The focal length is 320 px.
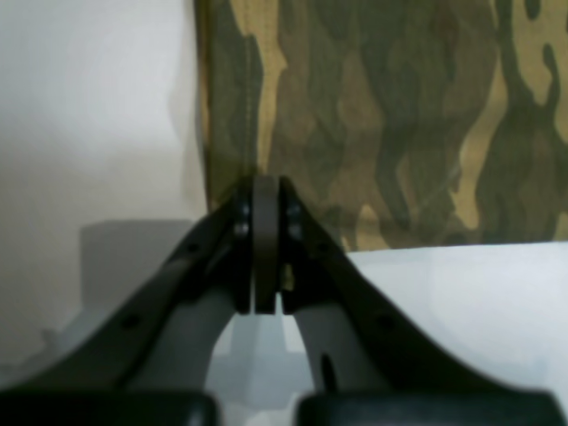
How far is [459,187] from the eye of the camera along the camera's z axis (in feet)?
0.473

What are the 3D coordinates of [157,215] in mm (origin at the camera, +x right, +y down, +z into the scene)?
(-52, 1, 128)

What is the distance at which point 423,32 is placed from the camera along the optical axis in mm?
141

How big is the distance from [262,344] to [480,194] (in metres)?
0.115

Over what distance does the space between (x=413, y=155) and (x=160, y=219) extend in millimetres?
110

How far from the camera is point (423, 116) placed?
14.1 centimetres

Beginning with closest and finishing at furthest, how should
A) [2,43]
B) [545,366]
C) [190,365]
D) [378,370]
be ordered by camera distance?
[378,370] < [190,365] < [2,43] < [545,366]

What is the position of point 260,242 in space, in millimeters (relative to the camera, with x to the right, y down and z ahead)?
(-8, 9, 98)

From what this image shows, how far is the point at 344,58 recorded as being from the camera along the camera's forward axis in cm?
13.5

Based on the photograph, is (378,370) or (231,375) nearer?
(378,370)

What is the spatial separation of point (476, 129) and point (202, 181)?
0.392ft

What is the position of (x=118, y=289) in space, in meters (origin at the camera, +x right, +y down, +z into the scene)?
(-0.070, 0.032, 0.131)

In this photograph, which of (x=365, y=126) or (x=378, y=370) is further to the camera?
(x=365, y=126)

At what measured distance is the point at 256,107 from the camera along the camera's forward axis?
0.128m

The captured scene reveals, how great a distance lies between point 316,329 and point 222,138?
8.0cm

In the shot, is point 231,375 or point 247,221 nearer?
point 247,221

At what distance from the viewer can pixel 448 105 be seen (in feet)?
0.465

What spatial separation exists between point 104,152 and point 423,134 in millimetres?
131

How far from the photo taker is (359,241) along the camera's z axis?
0.140 meters

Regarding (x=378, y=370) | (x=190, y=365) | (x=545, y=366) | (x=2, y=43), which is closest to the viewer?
(x=378, y=370)

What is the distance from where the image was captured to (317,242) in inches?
3.51

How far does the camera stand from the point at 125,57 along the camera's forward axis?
4.60 inches

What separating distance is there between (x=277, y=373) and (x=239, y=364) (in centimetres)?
1.7
